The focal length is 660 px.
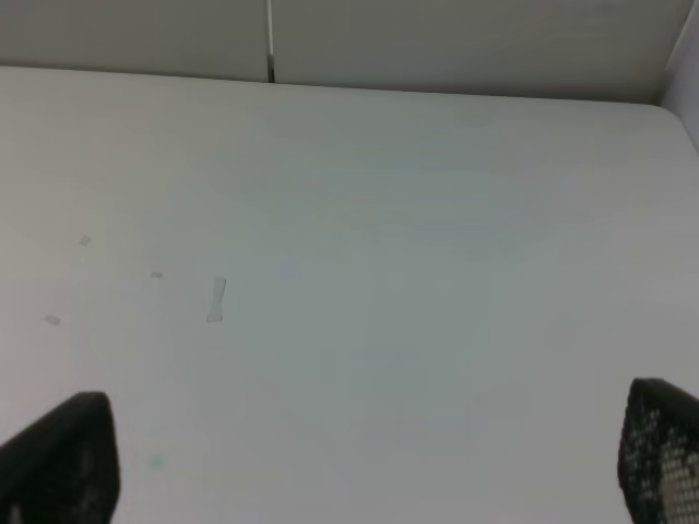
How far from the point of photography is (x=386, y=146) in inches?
23.64

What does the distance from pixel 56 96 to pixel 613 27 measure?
1.730ft

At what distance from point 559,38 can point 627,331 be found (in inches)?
12.47

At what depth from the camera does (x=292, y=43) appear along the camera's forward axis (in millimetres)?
649

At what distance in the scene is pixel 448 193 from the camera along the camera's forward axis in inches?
22.05

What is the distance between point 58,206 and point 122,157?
74 millimetres

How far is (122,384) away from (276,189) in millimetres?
208

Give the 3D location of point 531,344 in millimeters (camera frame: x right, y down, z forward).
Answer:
(123, 55, 457)

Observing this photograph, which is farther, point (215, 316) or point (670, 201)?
point (670, 201)

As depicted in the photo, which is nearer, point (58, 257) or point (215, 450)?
point (215, 450)

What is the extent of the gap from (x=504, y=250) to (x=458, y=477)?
0.636ft

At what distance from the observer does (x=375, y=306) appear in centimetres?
47.1

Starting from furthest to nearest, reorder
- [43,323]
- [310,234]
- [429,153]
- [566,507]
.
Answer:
[429,153] → [310,234] → [43,323] → [566,507]

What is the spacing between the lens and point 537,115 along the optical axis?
65.0 centimetres

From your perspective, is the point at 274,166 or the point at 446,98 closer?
the point at 274,166

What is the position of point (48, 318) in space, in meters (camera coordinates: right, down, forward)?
(-0.201, 0.036, 0.446)

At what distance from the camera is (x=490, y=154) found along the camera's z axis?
1.975ft

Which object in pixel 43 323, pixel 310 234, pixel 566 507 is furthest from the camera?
pixel 310 234

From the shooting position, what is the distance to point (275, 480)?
38.1cm

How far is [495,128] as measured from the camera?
0.63m

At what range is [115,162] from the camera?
56.4cm

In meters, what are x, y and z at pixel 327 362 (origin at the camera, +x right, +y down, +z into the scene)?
(-0.016, 0.065, 0.436)

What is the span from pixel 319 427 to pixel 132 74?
0.43 meters
